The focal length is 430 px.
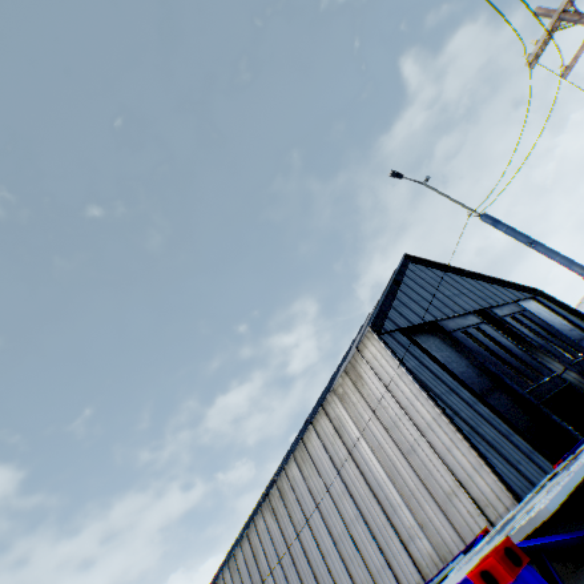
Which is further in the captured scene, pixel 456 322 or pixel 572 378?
pixel 572 378

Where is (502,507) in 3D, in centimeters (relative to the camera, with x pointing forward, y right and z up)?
(1601, 709, -737)

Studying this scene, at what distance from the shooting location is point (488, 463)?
1705 centimetres

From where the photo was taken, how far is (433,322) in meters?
25.3

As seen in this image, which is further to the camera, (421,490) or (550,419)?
(550,419)

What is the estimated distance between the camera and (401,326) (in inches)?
930

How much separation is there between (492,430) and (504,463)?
1708 millimetres

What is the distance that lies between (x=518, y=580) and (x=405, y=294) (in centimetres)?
2565

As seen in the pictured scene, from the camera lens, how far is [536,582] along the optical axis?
2.43 m

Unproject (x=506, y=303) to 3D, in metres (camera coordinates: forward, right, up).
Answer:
(32.32, 14.97, -0.77)

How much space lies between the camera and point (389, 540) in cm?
2002

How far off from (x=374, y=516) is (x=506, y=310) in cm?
1755

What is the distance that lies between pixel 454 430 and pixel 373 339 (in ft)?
17.7

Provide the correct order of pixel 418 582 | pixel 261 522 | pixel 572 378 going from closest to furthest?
1. pixel 418 582
2. pixel 261 522
3. pixel 572 378

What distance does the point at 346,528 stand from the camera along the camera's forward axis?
22.1 m

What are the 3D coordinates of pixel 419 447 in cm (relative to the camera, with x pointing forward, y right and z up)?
(1889, 519, -646)

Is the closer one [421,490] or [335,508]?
[421,490]

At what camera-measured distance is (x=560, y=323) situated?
33568mm

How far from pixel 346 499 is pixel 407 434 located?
18.5 ft

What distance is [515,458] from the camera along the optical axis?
18.1m

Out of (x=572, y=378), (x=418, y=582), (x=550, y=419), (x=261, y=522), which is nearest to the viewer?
(x=418, y=582)

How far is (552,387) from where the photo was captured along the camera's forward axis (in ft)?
79.2

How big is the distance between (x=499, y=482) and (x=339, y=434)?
27.7ft
